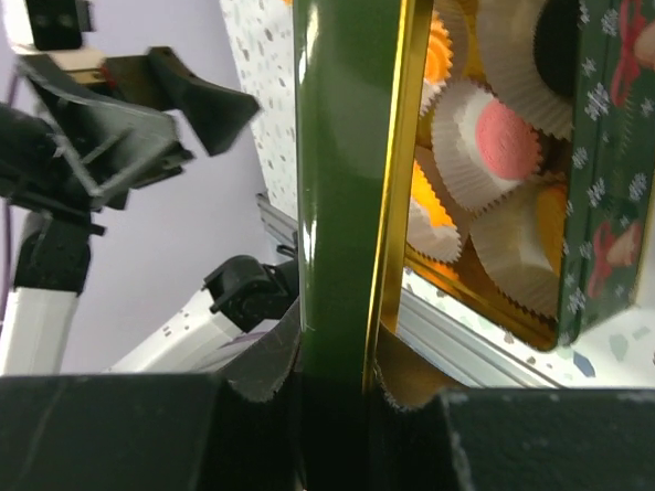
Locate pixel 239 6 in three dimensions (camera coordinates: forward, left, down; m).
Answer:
(0.578, 0.117, -0.318)

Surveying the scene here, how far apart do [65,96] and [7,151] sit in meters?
0.120

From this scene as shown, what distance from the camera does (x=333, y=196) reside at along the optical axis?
0.201ft

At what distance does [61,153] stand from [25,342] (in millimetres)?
190

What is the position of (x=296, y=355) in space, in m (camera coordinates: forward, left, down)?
(0.094, 0.007, 0.024)

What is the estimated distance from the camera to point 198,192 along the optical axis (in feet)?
2.523

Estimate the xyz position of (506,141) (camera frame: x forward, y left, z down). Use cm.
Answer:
(22.5, -9.4, -5.4)

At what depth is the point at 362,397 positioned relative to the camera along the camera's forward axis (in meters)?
0.078

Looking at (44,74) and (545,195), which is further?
(44,74)

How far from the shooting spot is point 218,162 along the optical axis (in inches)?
30.26

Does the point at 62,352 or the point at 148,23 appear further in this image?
the point at 148,23

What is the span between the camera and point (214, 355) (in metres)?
0.524

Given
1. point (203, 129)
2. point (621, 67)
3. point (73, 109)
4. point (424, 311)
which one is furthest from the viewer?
point (424, 311)

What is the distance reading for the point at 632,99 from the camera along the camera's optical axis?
15.1 cm

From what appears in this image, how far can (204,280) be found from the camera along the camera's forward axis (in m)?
0.541

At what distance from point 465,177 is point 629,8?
0.402ft

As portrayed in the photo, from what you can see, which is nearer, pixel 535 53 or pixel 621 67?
pixel 621 67

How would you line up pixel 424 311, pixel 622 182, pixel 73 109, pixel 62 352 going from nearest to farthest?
1. pixel 622 182
2. pixel 73 109
3. pixel 424 311
4. pixel 62 352

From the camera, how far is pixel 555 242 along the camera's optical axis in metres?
0.210

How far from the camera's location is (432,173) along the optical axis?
0.265 meters

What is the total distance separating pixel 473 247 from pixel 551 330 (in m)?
0.075

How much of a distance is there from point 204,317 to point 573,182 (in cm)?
43.7
